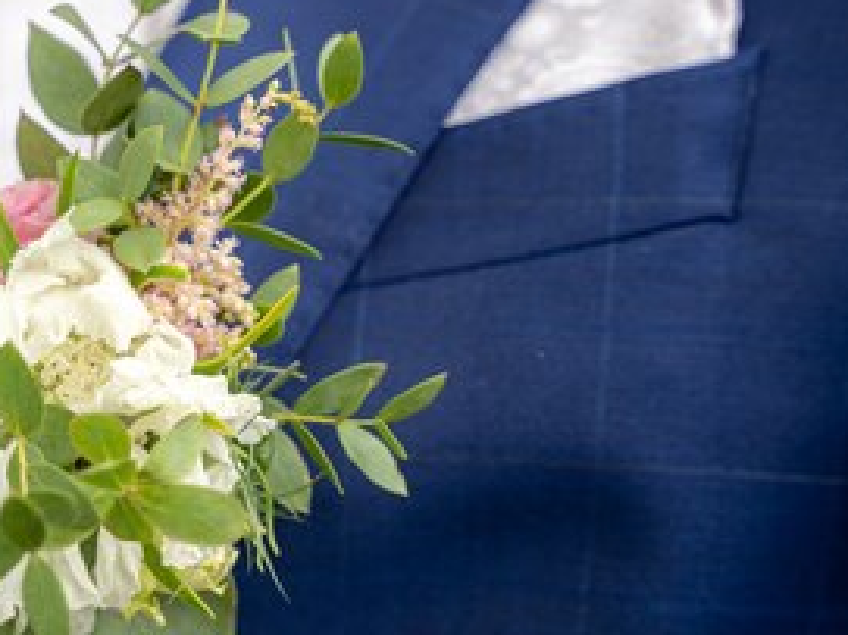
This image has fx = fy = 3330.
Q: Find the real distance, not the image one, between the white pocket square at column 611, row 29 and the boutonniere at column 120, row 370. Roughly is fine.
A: 0.17 meters.
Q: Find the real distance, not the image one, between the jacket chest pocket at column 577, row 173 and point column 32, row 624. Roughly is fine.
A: 0.17 meters.
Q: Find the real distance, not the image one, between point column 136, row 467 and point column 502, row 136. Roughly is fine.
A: 0.15 meters.
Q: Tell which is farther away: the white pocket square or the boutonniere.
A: The white pocket square.
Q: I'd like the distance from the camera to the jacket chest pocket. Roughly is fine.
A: 0.61 meters.
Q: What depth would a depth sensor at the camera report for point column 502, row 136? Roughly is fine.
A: 0.61 meters.
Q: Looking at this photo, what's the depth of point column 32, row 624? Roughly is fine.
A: 0.49 meters.
